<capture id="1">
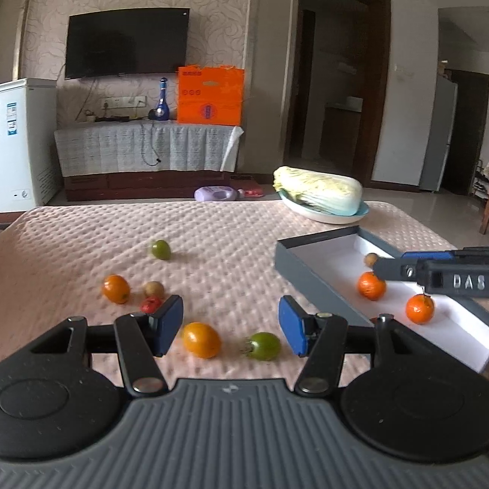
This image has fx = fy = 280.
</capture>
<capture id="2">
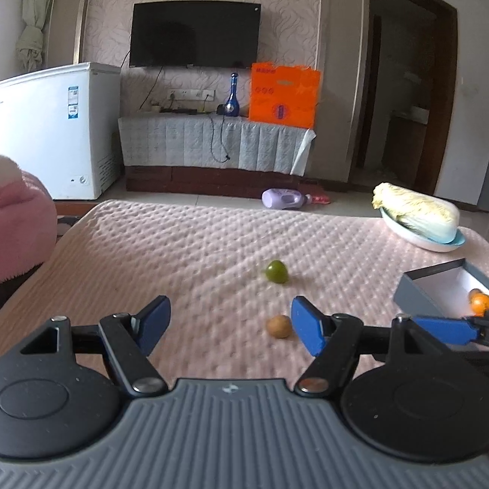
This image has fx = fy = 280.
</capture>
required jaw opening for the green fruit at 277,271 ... 28 mm
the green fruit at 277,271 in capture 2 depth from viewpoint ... 332 mm
